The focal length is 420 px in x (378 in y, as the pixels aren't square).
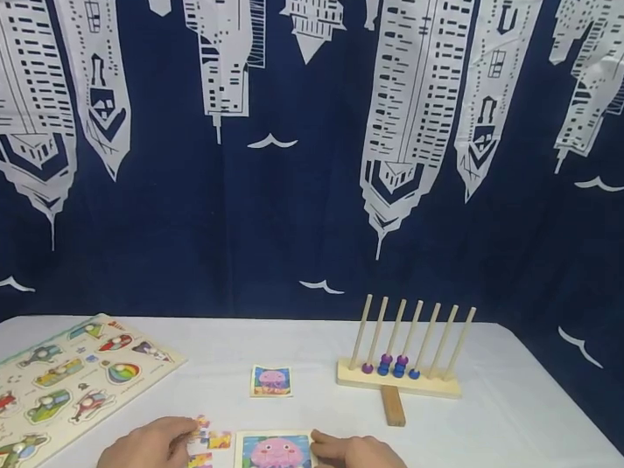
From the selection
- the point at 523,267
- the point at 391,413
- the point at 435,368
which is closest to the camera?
the point at 391,413

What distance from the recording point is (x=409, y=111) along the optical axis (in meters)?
0.64

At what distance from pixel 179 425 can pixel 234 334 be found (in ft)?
0.86

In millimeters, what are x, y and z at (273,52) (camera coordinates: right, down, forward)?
(-54, -280, 603)

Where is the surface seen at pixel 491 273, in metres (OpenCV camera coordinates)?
(0.349, 0.086, 0.803)

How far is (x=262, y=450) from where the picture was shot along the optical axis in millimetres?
541

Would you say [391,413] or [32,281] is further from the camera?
[32,281]

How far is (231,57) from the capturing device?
23.73 inches

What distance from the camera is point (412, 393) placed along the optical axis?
66.0cm

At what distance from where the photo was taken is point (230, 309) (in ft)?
2.63

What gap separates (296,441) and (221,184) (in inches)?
17.48

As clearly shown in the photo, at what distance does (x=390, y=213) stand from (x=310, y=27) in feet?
1.11

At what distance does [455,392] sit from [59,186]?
2.424ft

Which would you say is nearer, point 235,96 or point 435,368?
point 235,96

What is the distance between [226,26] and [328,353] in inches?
23.25

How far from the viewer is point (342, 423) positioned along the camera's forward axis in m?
0.60

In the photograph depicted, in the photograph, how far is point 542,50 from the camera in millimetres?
634

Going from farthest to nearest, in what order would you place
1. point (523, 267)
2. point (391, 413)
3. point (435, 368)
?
point (523, 267) → point (435, 368) → point (391, 413)

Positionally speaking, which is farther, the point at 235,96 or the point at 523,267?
the point at 523,267

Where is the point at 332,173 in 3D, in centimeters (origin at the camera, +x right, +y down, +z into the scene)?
(3.5, -11.1, 71.0)

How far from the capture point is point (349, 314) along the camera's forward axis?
863 mm

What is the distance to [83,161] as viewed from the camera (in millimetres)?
637

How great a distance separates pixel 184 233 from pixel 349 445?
44.9 cm
